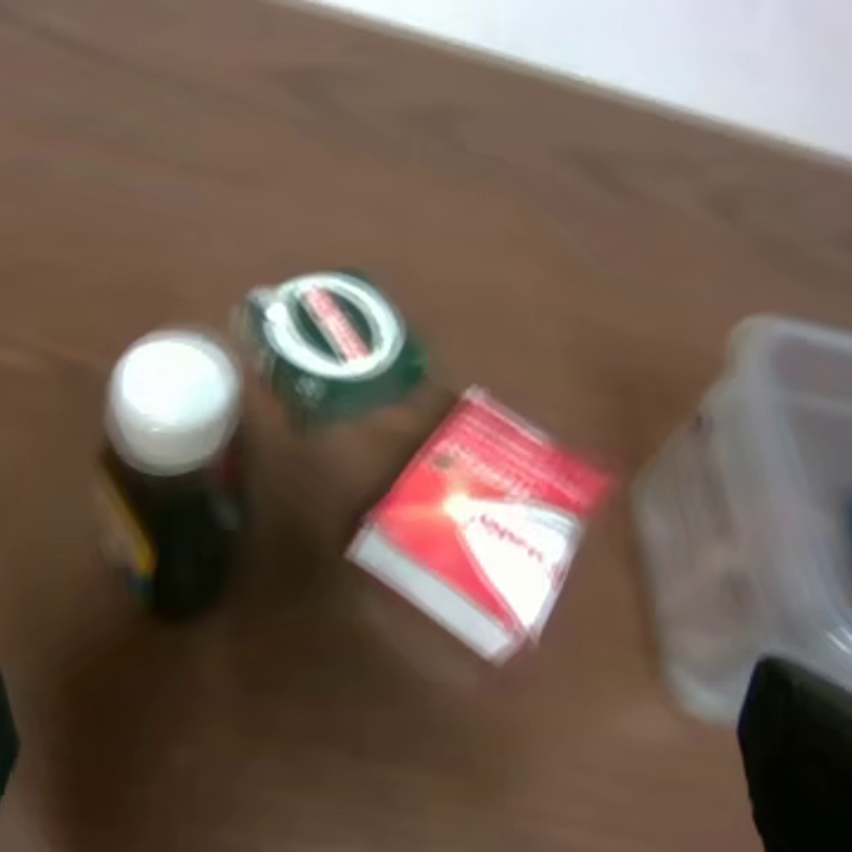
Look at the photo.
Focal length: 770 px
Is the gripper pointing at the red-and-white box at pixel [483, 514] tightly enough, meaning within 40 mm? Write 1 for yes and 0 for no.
0

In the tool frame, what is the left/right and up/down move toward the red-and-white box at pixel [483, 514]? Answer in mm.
46 mm right and 80 mm down.

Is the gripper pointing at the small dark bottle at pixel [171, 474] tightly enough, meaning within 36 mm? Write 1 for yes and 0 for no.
0

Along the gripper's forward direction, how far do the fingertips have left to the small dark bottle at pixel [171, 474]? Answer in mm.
About 98 mm.

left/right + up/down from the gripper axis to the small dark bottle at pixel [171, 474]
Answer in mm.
46 mm left and 23 mm down.

